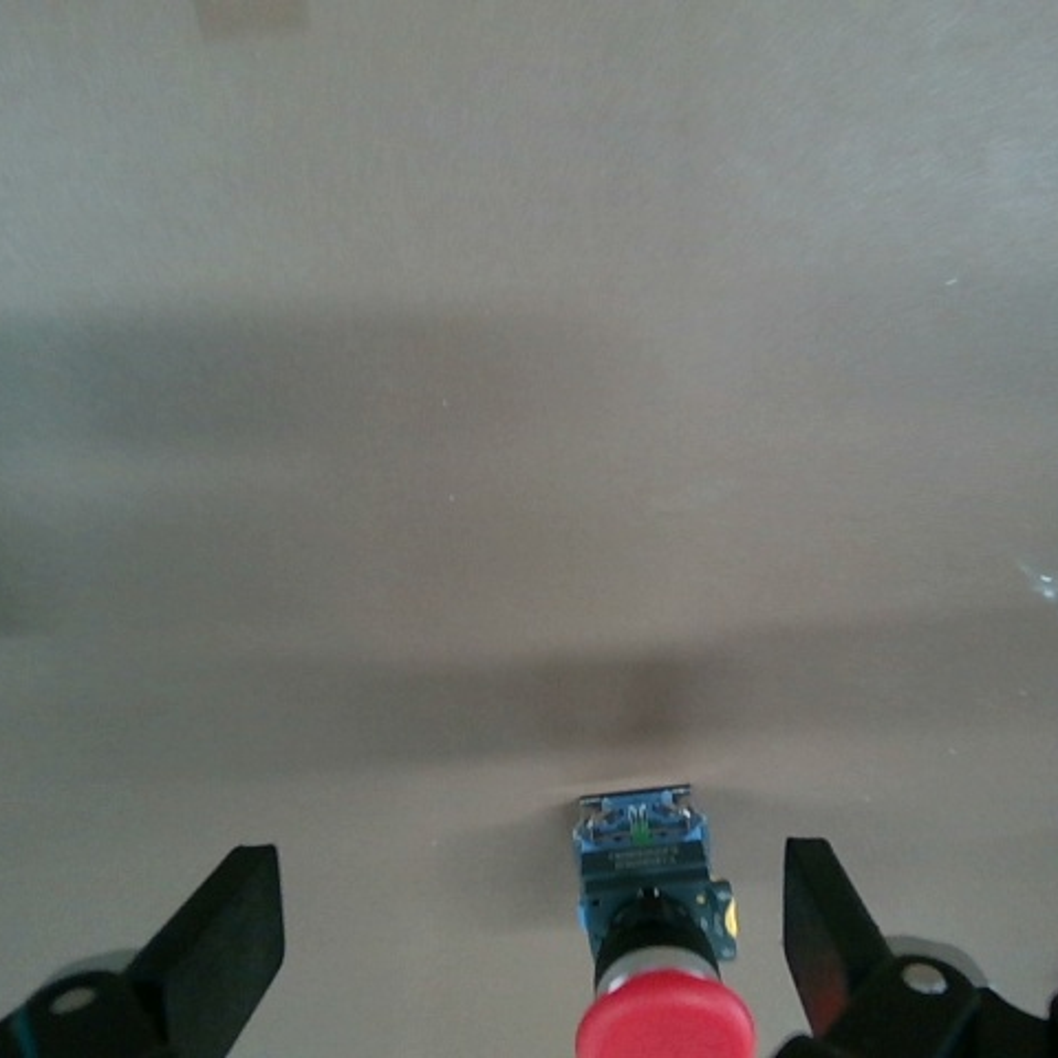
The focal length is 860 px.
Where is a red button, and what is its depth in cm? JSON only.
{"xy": [664, 1015], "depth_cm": 17.7}
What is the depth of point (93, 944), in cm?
25.6
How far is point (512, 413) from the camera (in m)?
0.210
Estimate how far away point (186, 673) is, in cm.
22.9
